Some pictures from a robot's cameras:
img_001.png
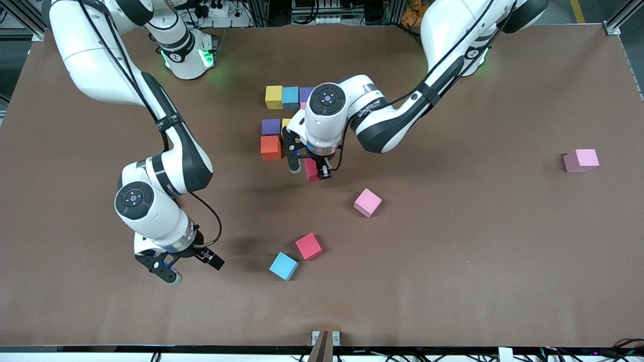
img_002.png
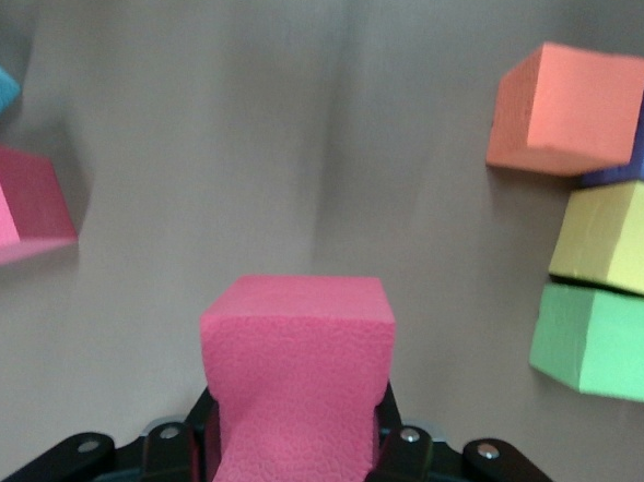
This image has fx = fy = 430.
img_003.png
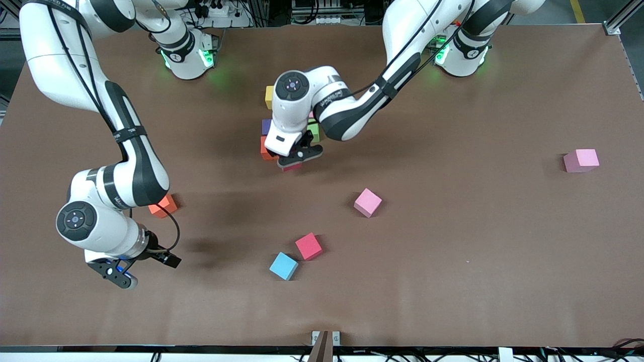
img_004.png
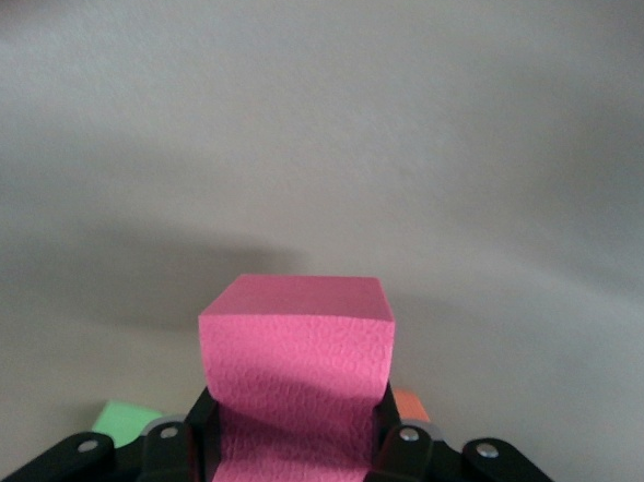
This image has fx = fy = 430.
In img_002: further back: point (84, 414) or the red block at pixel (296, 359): Point (84, 414)
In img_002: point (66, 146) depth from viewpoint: 11.9 inches
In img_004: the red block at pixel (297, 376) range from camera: 5.1 inches
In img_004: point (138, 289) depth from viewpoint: 10.2 inches
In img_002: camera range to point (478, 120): 11.8 inches
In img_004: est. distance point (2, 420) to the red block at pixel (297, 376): 9.8 inches
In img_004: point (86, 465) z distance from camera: 3.9 inches
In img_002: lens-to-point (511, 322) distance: 11.9 inches
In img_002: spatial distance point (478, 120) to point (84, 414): 14.0 inches
